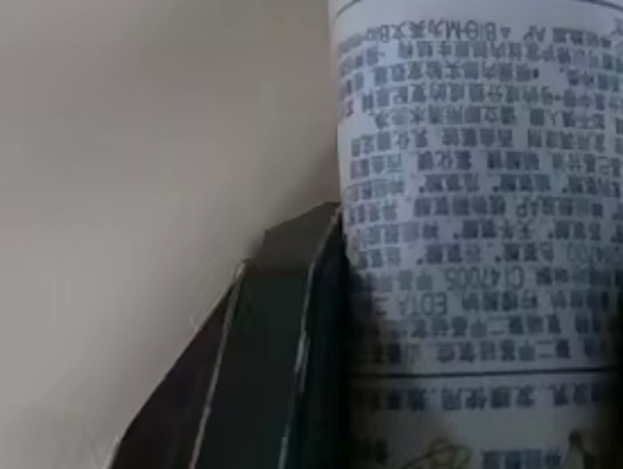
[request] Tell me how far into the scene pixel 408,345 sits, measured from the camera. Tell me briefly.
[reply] Measured from the camera, pixel 408,345 is 3.0 in away.
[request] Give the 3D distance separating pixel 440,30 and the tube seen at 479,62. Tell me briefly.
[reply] Taking depth into account, pixel 440,30 and the tube seen at 479,62 are 0.2 in apart.
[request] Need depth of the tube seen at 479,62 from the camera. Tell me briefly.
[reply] From where the picture was taken, the tube seen at 479,62 is about 3.0 in away.
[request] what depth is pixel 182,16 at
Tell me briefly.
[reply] From where the picture was taken, pixel 182,16 is about 4.5 in away.
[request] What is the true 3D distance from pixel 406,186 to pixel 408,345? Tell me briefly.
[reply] Pixel 406,186 and pixel 408,345 are 0.5 in apart.
